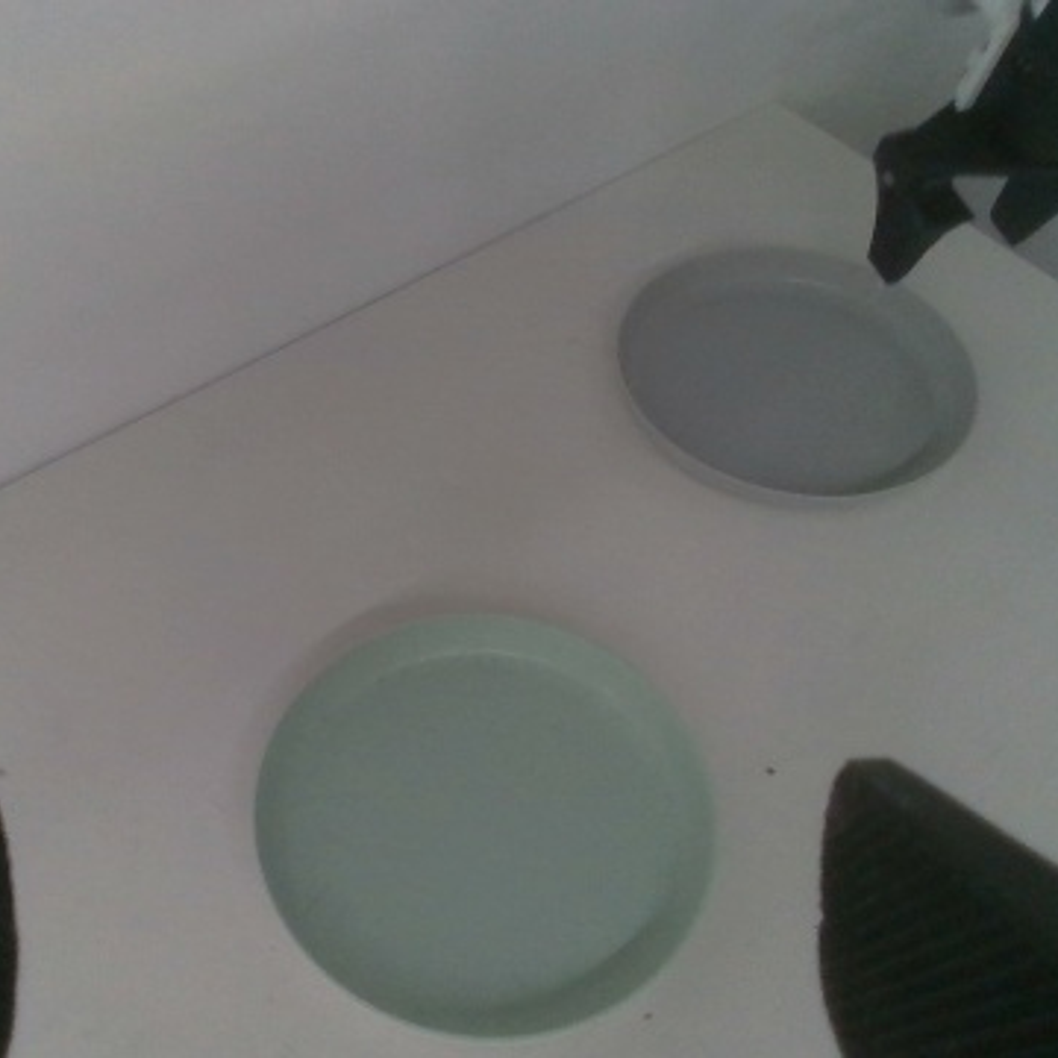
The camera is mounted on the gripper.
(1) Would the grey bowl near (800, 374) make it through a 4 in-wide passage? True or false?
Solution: False.
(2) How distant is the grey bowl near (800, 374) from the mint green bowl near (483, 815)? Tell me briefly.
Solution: Around 12.8 in.
